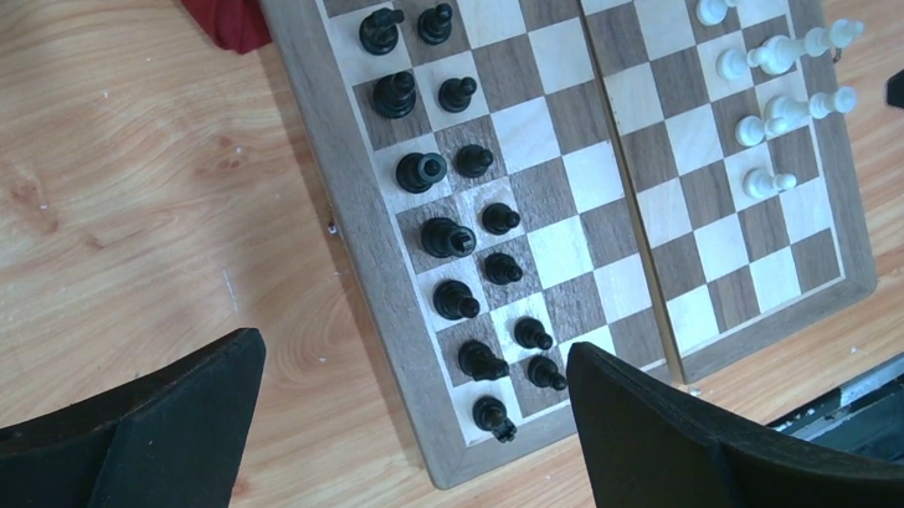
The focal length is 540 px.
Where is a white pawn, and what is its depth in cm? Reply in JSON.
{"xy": [763, 185], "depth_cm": 28.6}
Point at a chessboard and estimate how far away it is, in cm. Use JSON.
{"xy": [678, 272], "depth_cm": 28.8}
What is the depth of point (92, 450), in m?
0.07
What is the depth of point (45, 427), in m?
0.08
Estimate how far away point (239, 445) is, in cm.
13.3
